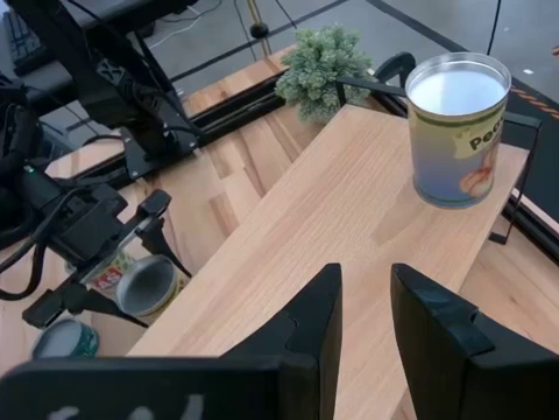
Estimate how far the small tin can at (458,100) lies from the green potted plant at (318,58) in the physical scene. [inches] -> Around 14 inches
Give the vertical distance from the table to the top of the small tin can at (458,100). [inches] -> Around 10 inches
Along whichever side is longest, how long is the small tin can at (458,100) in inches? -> Around 5 inches
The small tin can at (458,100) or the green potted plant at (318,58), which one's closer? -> The small tin can
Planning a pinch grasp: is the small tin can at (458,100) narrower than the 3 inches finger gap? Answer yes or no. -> Yes
